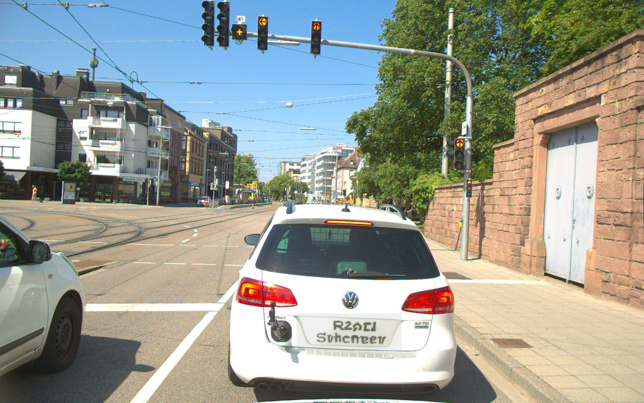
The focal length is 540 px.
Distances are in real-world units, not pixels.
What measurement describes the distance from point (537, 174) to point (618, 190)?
127 inches

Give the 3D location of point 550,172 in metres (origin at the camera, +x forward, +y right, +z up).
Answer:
(11.50, 4.74, 0.52)

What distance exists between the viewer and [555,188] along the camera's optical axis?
11212 mm

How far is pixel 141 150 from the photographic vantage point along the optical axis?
239 ft

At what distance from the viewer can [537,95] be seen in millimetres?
11668

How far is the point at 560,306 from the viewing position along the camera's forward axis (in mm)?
7704

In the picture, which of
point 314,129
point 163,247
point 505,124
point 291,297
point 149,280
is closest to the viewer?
point 291,297

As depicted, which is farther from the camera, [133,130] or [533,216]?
[133,130]

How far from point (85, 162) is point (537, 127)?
68.3 meters

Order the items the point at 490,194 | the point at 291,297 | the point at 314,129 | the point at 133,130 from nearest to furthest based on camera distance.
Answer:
the point at 291,297, the point at 490,194, the point at 314,129, the point at 133,130

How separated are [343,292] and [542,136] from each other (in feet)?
30.7

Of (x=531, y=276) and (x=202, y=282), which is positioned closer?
(x=202, y=282)

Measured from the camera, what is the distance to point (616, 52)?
8.58 meters

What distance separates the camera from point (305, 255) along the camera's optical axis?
11.9 feet

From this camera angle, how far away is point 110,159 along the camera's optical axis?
74.6 m

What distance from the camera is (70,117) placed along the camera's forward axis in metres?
69.8

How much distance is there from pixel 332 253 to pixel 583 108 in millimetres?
7691

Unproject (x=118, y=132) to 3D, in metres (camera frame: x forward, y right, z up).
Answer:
(69.93, -26.97, 8.08)

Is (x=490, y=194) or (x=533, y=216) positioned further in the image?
(x=490, y=194)

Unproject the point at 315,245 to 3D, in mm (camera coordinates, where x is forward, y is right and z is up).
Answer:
(3871, -85, -320)

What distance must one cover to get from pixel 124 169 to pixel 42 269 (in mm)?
69837

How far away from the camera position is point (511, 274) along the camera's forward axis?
11.4m

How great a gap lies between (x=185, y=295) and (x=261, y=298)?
487 centimetres
